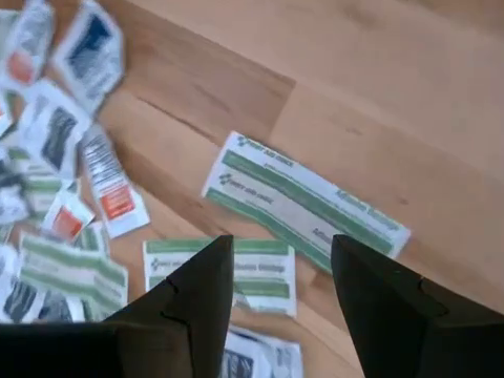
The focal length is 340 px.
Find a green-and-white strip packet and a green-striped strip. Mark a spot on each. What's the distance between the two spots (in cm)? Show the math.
Green-and-white strip packet: at (259, 183), depth ≈ 16.1 cm
Green-striped strip: at (235, 161), depth ≈ 16.5 cm
Offset across the image ≈ 1.6 cm
Depth offset = 16.5 − 16.1 = 0.4 cm
Straight-line distance = √(offset across the image² + depth offset²) = √(1.6² + 0.4²) = 1.6 cm
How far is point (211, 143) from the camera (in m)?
0.170
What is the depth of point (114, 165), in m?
0.196
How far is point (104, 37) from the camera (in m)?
0.191
